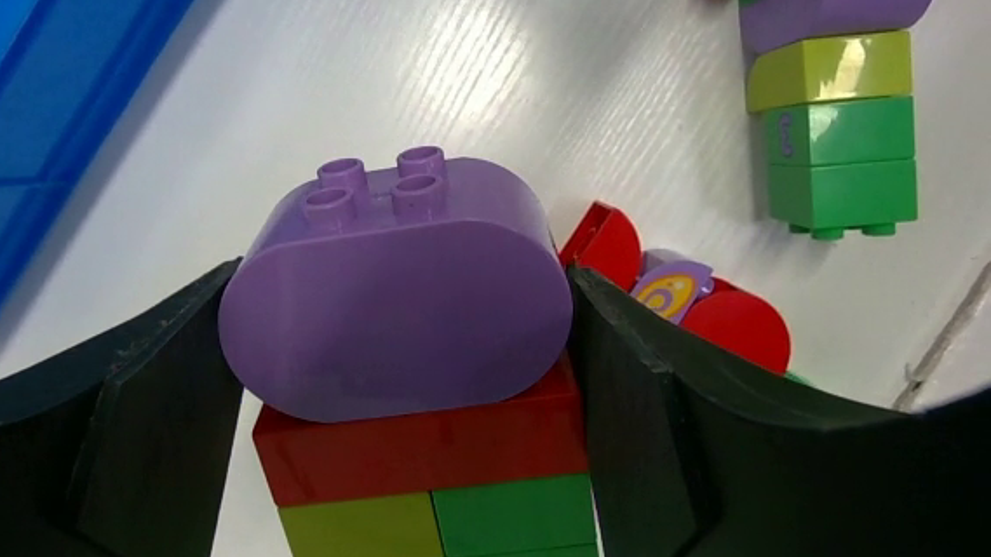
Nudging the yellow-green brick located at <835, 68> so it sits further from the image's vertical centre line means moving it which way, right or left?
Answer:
Right.
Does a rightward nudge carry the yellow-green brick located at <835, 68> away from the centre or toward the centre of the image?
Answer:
Away from the centre.
